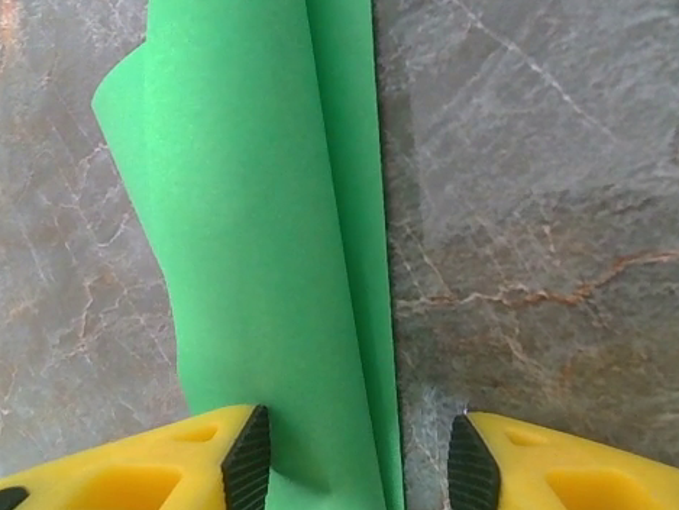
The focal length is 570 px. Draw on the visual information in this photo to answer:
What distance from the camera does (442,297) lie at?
0.09 meters

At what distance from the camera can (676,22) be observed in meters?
0.06

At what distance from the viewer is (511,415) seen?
0.09m

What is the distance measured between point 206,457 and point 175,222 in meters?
0.03

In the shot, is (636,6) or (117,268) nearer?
(636,6)

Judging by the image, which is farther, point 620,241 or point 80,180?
point 80,180

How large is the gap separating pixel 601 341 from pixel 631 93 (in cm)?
3.2

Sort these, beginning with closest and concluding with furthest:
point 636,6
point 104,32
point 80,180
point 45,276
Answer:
point 636,6, point 104,32, point 80,180, point 45,276

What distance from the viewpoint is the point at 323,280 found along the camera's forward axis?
83mm

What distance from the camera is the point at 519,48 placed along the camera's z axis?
0.07 m

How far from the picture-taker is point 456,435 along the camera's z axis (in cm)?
9.2

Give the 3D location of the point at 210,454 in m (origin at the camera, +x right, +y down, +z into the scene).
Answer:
(-0.016, 0.025, 0.075)

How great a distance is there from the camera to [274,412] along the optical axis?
89mm

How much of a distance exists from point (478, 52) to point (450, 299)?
3.7 centimetres

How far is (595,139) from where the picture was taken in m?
0.07

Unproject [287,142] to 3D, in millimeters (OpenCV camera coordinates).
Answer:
(-7, -15, 76)

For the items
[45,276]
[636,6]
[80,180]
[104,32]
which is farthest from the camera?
[45,276]

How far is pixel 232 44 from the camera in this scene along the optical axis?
73 millimetres

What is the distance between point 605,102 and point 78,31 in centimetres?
11.5

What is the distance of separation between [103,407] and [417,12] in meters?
0.15

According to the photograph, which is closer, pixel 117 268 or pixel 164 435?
pixel 164 435

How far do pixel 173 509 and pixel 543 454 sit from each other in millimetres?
45

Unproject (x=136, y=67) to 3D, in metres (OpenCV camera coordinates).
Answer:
(-0.040, -0.037, 0.112)
